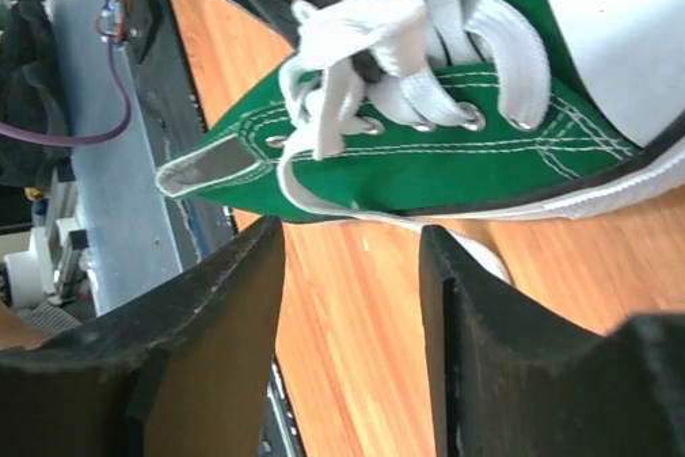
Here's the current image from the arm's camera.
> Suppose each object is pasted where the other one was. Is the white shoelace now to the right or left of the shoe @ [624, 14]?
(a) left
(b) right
b
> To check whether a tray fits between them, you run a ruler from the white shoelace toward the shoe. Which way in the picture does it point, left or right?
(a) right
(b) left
a
